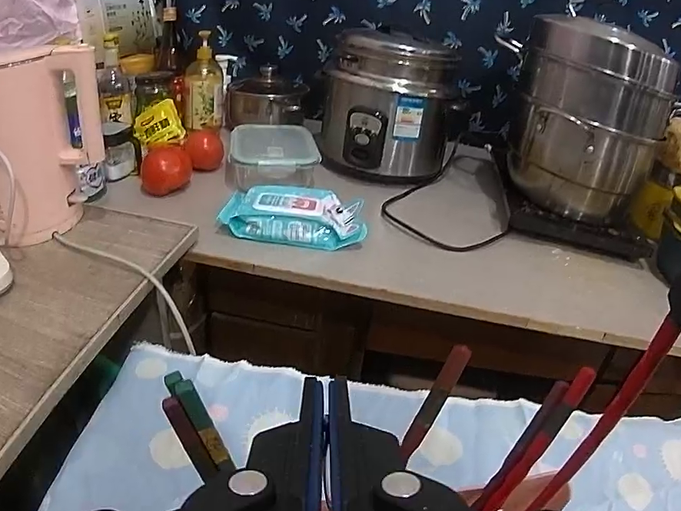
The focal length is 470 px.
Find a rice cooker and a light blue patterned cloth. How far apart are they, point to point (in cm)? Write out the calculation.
Rice cooker: pixel (387, 114), depth: about 76.5 cm
Light blue patterned cloth: pixel (641, 460), depth: about 39.6 cm
Offset across the image: about 52.3 cm
Depth offset = 76.5 - 39.6 = 36.9 cm
Total distance = sqrt(offset across the image^2 + depth offset^2) = sqrt(52.3^2 + 36.9^2) = 64.0 cm
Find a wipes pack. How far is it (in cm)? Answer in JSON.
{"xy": [295, 222], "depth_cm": 63.6}
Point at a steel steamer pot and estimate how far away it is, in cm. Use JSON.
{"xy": [595, 114], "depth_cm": 61.3}
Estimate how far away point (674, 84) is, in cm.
57.7
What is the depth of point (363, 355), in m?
0.847
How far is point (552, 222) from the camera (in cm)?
71.3
